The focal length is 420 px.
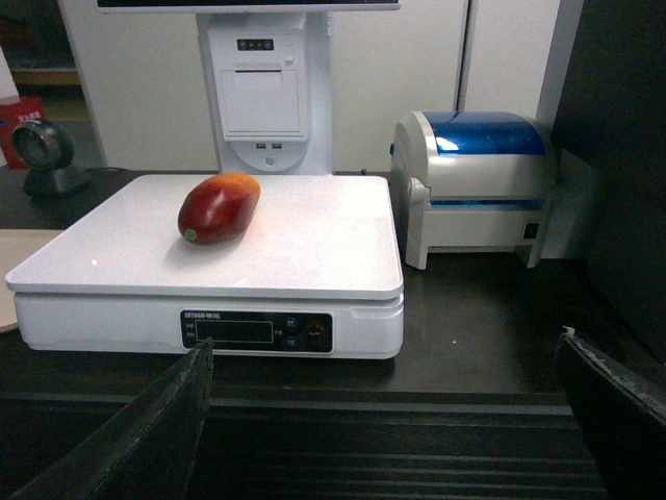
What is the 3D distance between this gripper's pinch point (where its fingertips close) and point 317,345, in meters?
0.267

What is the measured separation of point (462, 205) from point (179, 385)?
458 mm

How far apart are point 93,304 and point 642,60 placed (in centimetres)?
50.2

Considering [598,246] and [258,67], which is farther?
[258,67]

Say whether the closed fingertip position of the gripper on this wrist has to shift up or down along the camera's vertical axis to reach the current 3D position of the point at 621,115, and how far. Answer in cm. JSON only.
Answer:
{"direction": "up", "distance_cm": 15.0}

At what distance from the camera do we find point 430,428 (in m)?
0.388

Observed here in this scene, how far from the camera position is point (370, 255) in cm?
39.7

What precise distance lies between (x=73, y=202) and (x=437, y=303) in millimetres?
654

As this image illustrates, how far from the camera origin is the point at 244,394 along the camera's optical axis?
37.0cm

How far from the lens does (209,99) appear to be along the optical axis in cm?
62.6

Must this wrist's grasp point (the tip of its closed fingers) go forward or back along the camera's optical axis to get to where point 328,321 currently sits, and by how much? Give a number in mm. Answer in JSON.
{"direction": "forward", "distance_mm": 255}

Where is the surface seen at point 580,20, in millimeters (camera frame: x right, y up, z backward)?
(251, 249, -435)

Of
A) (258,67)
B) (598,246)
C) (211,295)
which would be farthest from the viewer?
(258,67)

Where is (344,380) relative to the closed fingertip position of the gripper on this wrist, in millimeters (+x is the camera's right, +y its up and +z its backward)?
(-4, -86, -275)

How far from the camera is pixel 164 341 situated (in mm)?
371

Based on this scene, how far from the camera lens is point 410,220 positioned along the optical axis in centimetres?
50.9

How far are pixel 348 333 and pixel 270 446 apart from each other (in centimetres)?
14.2

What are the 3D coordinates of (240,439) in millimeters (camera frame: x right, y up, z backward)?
(-93, -170, -398)

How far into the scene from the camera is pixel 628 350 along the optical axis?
41.1 cm

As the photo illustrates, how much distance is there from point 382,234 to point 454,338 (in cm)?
12.8

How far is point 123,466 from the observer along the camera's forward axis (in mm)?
65

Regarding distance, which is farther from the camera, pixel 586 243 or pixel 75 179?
pixel 75 179

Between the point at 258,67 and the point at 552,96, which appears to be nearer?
the point at 552,96

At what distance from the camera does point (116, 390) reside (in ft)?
1.220

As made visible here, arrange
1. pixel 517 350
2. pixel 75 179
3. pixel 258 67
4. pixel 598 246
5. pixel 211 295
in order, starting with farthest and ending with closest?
pixel 75 179 → pixel 258 67 → pixel 598 246 → pixel 517 350 → pixel 211 295

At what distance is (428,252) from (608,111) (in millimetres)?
256

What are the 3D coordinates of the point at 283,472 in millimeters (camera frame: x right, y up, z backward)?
(-55, -212, -417)
